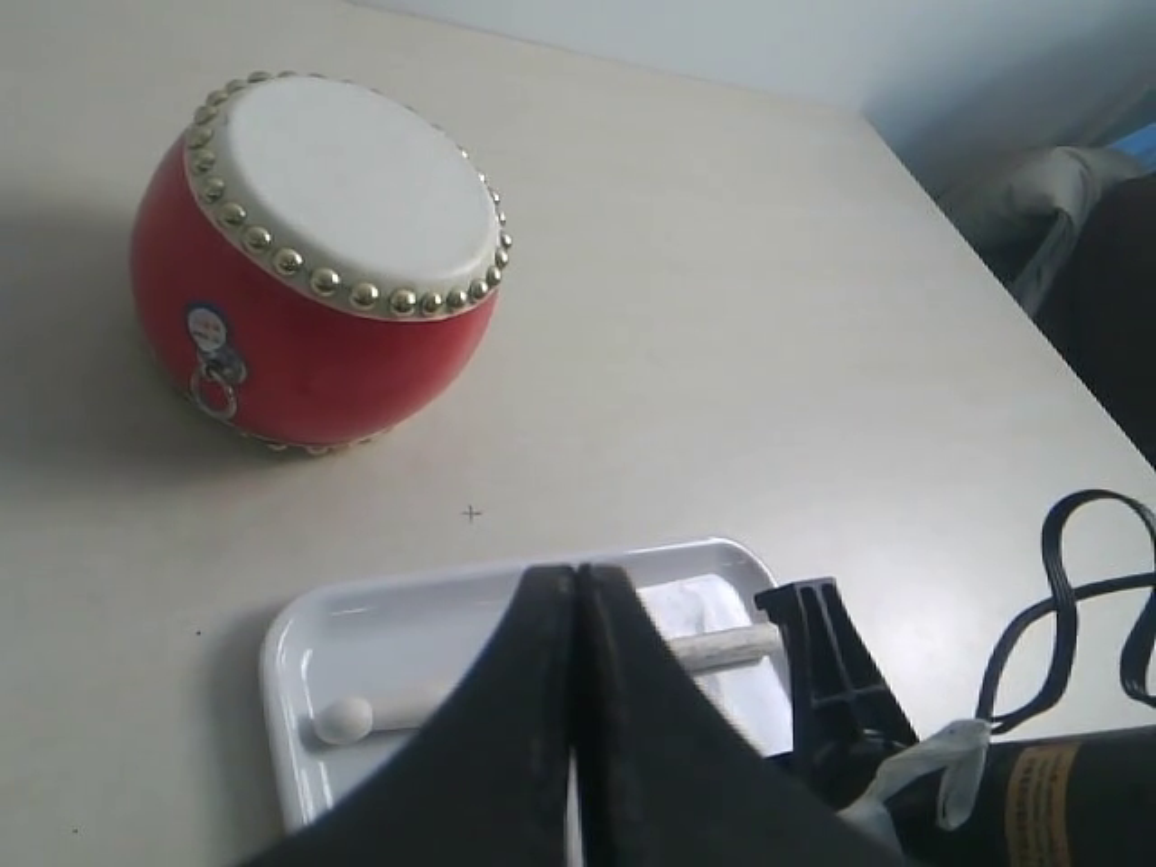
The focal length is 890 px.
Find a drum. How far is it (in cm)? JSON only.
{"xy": [322, 242], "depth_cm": 29.7}
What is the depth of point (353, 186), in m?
0.32
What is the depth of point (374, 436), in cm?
39.5
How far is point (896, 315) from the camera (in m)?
0.75
